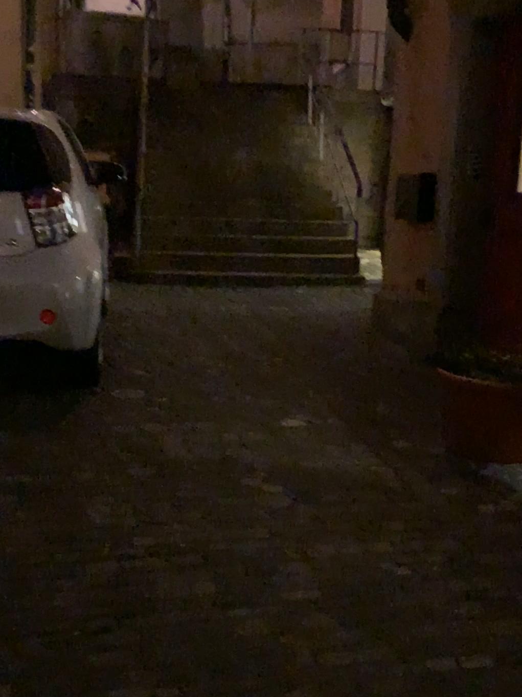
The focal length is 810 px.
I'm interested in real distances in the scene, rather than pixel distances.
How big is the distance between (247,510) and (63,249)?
1700mm

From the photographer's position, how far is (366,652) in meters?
2.12

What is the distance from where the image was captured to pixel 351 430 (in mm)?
3731

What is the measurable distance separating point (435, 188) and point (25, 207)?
251cm

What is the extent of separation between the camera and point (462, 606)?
235 cm

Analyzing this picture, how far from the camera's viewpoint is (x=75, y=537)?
2654 mm

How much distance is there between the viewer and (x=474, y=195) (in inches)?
185

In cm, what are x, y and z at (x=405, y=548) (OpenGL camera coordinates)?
(47, -66, -268)

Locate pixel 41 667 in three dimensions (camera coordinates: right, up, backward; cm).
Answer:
(-55, -80, -199)

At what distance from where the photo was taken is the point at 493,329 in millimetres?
3792

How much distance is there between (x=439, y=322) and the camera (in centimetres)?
497

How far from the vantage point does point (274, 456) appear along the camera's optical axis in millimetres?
3387

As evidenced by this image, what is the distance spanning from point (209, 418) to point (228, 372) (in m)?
0.74

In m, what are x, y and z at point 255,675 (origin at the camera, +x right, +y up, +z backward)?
(-0.01, -0.81, -2.01)

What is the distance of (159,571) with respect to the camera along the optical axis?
2471mm
